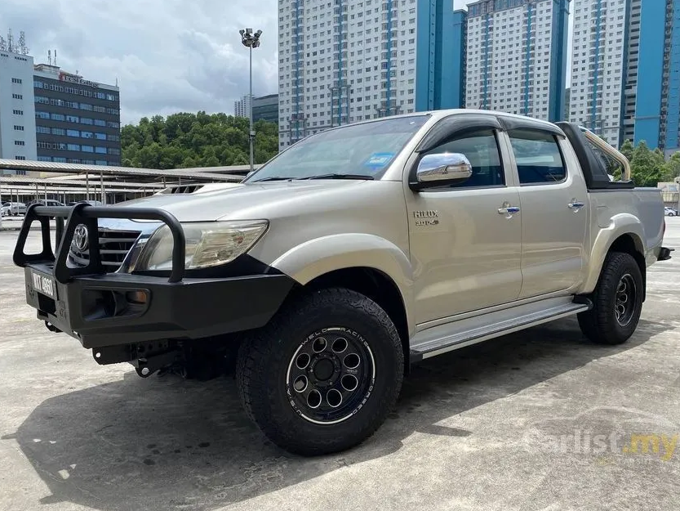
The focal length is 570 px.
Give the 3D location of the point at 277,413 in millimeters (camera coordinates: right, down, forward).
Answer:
(-278, 704, 2542)

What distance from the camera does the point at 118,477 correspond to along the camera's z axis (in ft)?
8.50

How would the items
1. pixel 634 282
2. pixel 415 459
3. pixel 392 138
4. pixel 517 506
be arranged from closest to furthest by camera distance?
pixel 517 506 → pixel 415 459 → pixel 392 138 → pixel 634 282

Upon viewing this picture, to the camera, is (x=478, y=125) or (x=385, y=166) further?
(x=478, y=125)

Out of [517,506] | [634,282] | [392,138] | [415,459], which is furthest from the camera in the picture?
[634,282]

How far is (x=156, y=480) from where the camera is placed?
8.40 ft

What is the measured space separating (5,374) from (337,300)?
2971mm

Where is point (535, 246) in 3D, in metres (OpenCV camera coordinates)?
(1.34, -0.06, 3.93)

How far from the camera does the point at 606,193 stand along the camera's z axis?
469 cm

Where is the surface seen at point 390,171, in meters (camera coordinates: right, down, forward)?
(0.28, -0.46, 3.14)

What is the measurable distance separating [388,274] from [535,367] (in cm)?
193

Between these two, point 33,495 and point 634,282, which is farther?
point 634,282

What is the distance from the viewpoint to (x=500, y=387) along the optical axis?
379 cm

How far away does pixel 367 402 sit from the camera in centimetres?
281

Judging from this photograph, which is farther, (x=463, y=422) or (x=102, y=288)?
(x=463, y=422)

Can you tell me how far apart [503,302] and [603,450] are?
118cm

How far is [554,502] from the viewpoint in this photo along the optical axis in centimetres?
232

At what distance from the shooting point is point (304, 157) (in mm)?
3931

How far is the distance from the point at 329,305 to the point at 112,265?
39.9 inches

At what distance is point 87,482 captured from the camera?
8.36 ft

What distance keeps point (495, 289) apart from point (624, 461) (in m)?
1.27

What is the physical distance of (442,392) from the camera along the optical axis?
3.70 meters

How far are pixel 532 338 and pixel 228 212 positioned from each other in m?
3.64
